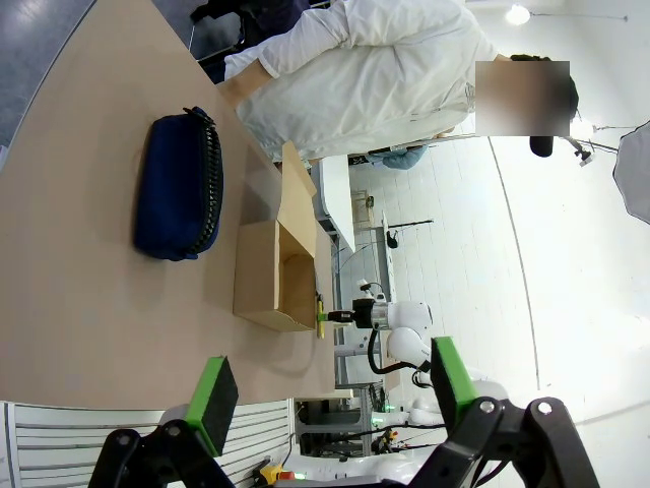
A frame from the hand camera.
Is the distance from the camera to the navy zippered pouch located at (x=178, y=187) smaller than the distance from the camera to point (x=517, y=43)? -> yes
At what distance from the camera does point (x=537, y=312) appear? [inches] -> It's about 145.7 in away.
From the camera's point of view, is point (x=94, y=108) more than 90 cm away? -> no
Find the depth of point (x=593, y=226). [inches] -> It's about 145.1 in away.
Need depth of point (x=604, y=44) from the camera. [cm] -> 368.3 cm from the camera.
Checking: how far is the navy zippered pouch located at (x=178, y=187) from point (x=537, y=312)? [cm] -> It's about 424.1 cm.
